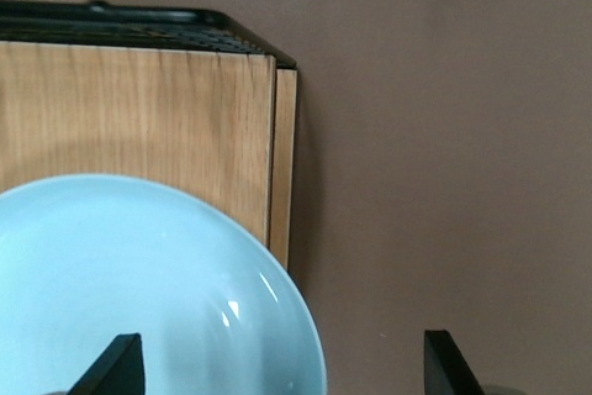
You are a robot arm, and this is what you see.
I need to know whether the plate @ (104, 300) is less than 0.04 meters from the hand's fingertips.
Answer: No.
